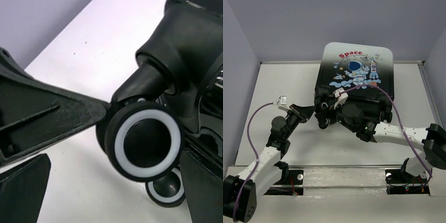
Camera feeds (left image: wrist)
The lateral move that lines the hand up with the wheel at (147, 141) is 2 centimeters to the right.
